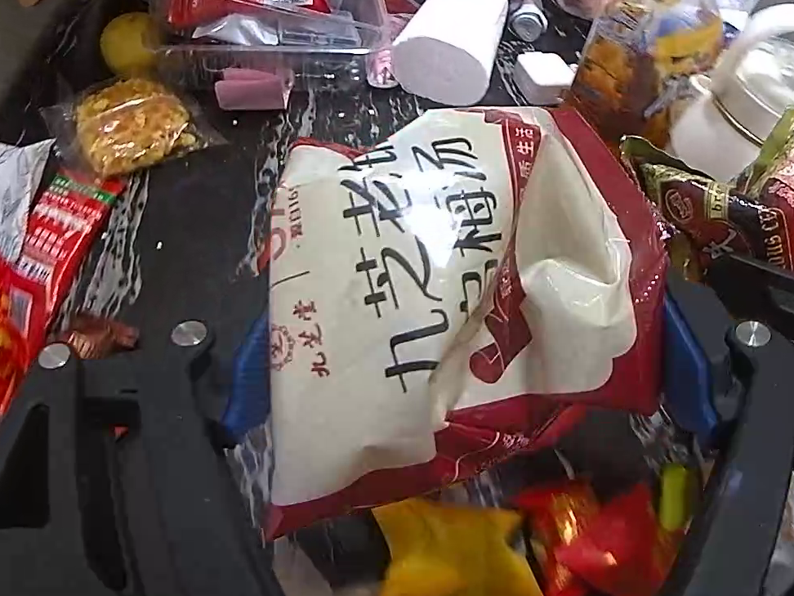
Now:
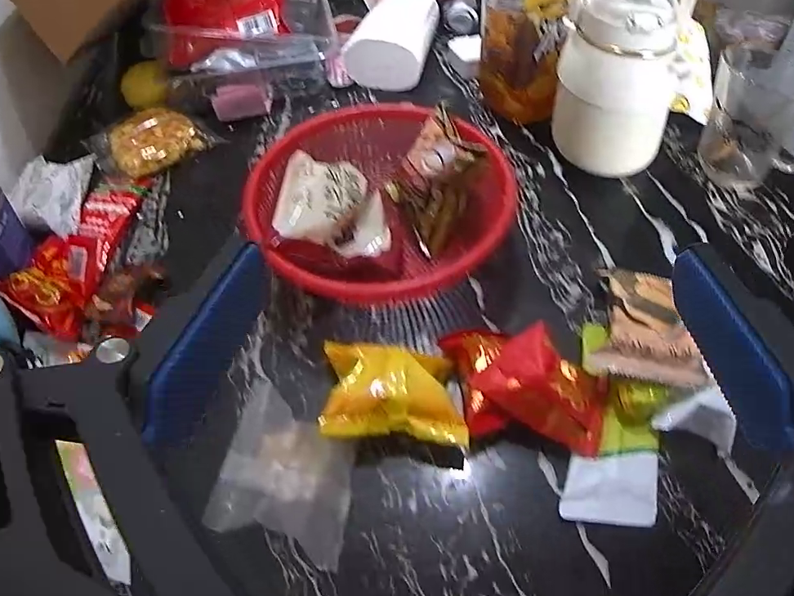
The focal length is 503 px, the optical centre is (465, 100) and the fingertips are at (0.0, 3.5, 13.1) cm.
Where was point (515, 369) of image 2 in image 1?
[612, 545]
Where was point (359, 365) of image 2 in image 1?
[420, 540]
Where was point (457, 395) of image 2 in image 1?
[527, 556]
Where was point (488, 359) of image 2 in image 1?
[579, 528]
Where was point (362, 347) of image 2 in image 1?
[420, 507]
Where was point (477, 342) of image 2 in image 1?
[566, 507]
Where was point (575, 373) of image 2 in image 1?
[666, 535]
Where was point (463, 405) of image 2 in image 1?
[536, 571]
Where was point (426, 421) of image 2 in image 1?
out of view
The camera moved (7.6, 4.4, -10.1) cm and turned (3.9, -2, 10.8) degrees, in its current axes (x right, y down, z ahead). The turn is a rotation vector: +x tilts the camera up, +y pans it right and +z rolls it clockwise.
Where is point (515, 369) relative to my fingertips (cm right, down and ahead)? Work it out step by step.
Same point in image 1: (612, 545)
Lens distortion: too large to triangulate
Depth by eye ≈ 22.7 cm
Right of the camera ≈ 2.6 cm
Down from the camera ≈ 13.6 cm
From the fingertips = (right, down, depth) - fingertips = (2.6, 13.6, 22.7) - (0.0, 3.5, 13.1) = (2.6, 10.1, 9.6) cm
Would closing now pinch that exact spot? no
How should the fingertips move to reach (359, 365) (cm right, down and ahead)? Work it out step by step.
Same point in image 1: (420, 540)
Lens distortion: too large to triangulate
Depth by eye ≈ 23.1 cm
Right of the camera ≈ -5.5 cm
Down from the camera ≈ 13.7 cm
From the fingertips = (right, down, depth) - fingertips = (-5.5, 13.7, 23.1) - (0.0, 3.5, 13.1) = (-5.5, 10.2, 10.0) cm
Would closing now pinch that exact spot? no
